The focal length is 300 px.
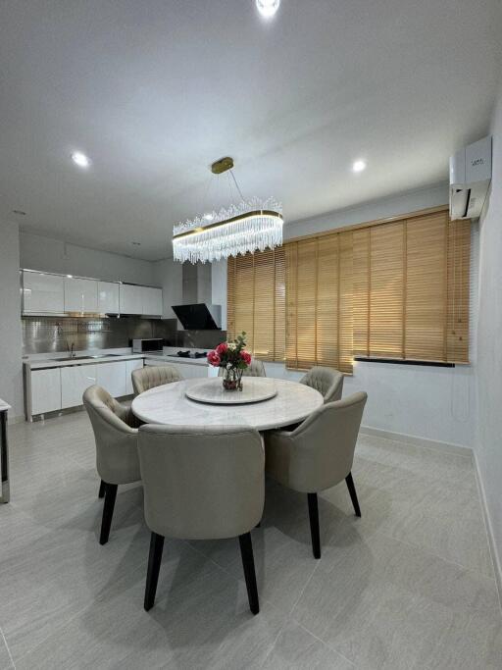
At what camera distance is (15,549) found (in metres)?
1.73

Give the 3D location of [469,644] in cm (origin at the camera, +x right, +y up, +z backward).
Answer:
(88, -125, -120)

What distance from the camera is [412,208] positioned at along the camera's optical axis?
312 centimetres

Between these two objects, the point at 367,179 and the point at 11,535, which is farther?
the point at 367,179

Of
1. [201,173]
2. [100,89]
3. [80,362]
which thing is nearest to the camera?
[100,89]

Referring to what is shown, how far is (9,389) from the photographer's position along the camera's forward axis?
387cm

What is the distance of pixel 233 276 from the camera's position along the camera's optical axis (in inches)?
184

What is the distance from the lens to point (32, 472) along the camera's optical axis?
104 inches

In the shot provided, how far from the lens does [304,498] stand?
2.25 m

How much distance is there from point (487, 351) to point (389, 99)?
5.67 ft

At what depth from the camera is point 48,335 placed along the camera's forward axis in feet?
15.4

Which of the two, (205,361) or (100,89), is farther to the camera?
(205,361)

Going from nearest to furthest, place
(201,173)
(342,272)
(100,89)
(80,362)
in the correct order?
(100,89) < (201,173) < (342,272) < (80,362)

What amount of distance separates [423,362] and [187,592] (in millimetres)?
2825

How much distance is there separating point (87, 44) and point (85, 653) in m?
2.66

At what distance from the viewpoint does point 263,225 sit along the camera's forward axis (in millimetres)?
2258

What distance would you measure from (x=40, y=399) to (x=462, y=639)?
4.67 metres

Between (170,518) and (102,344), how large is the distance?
4.79 metres

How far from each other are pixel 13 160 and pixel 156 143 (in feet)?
4.10

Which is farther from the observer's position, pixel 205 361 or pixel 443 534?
pixel 205 361

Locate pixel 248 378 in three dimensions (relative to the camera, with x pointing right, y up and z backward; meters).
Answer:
(-0.03, -0.45, -3.09)

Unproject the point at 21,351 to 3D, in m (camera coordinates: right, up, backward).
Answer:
(-3.11, -0.23, -4.01)

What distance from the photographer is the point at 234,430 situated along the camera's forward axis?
1.19 meters
